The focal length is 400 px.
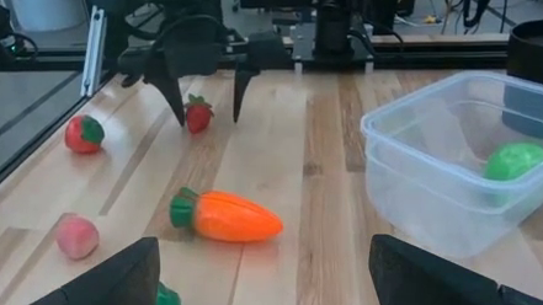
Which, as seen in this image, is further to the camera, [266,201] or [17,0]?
[17,0]

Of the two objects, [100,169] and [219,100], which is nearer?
[100,169]

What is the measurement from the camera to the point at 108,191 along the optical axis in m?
0.387

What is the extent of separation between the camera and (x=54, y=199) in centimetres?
37.4

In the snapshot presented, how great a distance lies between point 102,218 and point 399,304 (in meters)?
0.318

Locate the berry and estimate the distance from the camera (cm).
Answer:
(197, 113), 47.7 cm

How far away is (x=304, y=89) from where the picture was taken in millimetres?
592

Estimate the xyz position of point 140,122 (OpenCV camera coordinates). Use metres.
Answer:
(-0.171, -0.040, 0.515)

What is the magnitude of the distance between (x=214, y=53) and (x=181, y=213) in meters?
0.161

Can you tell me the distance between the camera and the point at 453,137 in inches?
16.43

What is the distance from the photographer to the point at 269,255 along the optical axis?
31.4 cm

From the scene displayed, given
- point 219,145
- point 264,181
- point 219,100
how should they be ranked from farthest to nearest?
1. point 219,100
2. point 219,145
3. point 264,181

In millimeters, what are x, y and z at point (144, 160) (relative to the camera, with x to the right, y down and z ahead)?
(-141, 9, 435)

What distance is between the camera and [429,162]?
10.83 inches

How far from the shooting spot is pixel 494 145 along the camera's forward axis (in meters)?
0.410

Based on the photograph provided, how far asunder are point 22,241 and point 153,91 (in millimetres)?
326

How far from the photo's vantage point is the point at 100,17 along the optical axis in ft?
2.028

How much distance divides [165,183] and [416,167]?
9.22 inches
